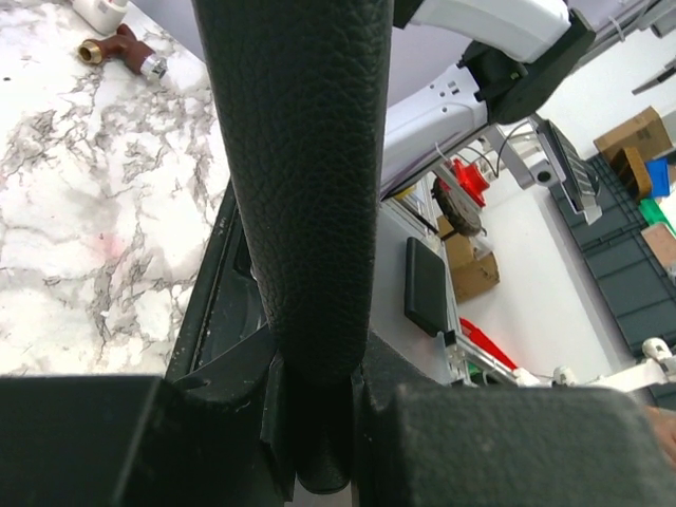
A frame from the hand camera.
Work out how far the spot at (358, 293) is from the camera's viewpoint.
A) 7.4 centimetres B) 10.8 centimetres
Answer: A
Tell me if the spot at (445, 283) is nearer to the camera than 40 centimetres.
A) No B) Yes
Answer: A
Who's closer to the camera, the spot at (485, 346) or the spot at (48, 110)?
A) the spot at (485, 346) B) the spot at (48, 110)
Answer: B
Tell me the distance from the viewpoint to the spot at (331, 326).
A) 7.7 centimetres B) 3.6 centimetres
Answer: A
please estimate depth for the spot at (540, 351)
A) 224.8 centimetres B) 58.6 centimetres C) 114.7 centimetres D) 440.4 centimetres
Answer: A
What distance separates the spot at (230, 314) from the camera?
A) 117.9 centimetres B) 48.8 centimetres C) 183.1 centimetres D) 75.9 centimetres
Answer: B
